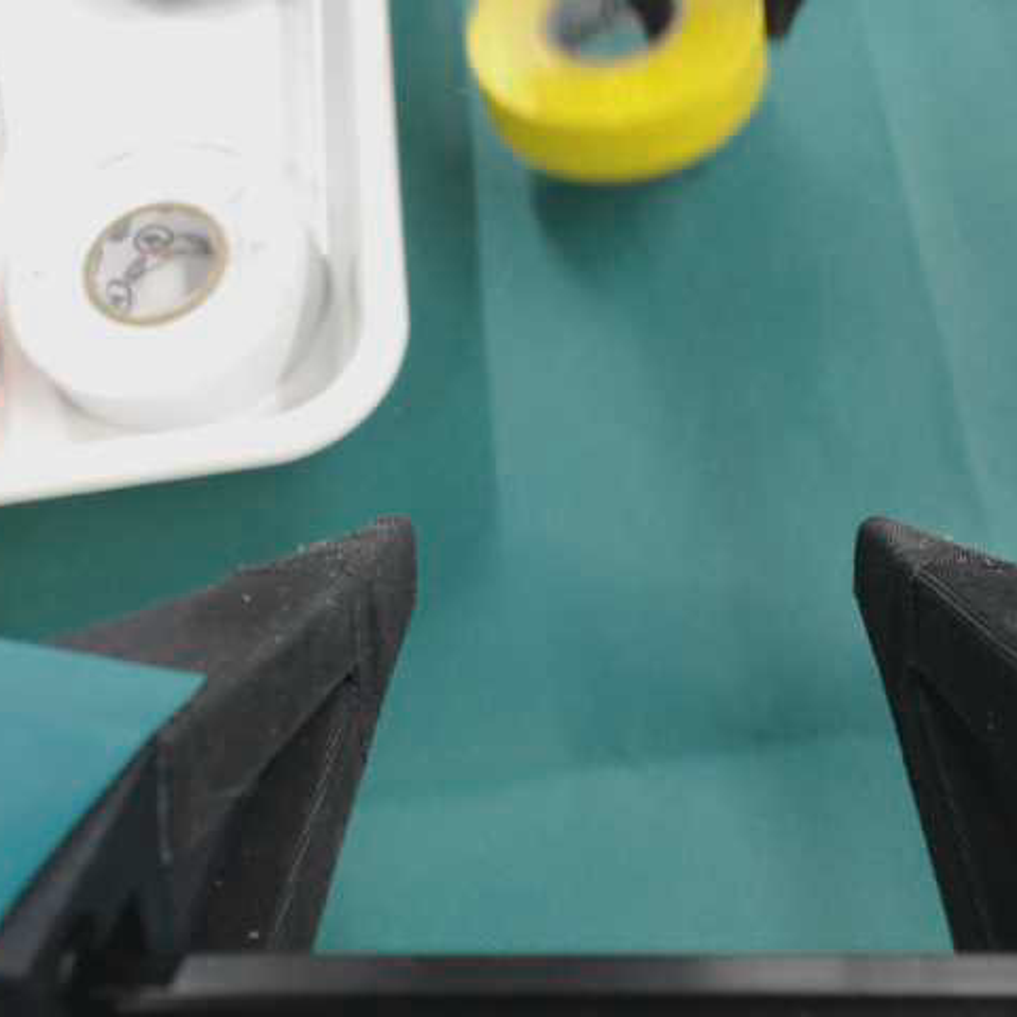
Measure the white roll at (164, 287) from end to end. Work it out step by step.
Real span ≈ 7.0 cm
Endpoints: (93, 412), (238, 158)
Apparent span = √((238 - 93)² + (412 - 158)²) = 292 px
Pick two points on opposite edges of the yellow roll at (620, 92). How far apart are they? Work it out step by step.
Real span ≈ 6.1 cm
Endpoints: (482, 92), (761, 92)
Apparent span = 761 - 482 = 279 px
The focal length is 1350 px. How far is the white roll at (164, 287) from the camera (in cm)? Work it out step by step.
Depth = focal length · real span / apparent span = 1350 · 7.0 / 292 = 32.4 cm
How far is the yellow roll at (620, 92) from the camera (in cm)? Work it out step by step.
Depth = focal length · real span / apparent span = 1350 · 6.1 / 279 = 29.5 cm
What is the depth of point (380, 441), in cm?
31.0
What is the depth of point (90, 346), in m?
0.309
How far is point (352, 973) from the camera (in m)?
0.068
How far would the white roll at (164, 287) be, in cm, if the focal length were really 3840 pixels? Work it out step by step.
Depth = focal length · real span / apparent span = 3840 · 7.0 / 292 = 92.1 cm
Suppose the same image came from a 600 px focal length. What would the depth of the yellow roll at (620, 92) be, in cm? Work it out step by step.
Depth = focal length · real span / apparent span = 600 · 6.1 / 279 = 13.1 cm
